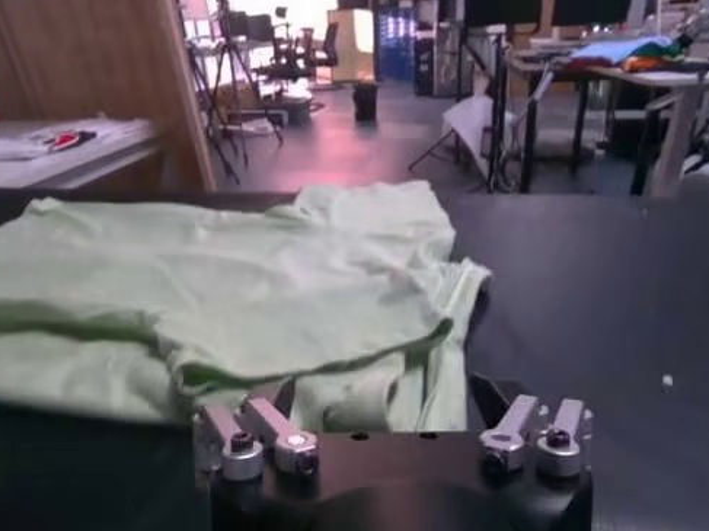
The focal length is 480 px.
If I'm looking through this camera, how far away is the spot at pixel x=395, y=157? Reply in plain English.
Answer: The camera is 376.5 cm from the spot at pixel x=395, y=157.
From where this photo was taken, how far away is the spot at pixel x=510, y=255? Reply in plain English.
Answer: 43.0 cm or so.
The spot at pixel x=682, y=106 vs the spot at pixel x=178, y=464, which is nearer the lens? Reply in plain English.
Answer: The spot at pixel x=178, y=464 sits closer.
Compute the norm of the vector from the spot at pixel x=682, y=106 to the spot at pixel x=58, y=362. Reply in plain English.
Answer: roughly 160.6 cm
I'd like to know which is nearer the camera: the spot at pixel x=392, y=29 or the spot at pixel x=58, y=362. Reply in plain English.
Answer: That's the spot at pixel x=58, y=362.
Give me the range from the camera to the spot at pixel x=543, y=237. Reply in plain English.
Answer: I'd say 45.8 cm.
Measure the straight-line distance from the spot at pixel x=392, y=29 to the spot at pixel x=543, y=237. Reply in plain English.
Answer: Best guess: 674.0 cm.
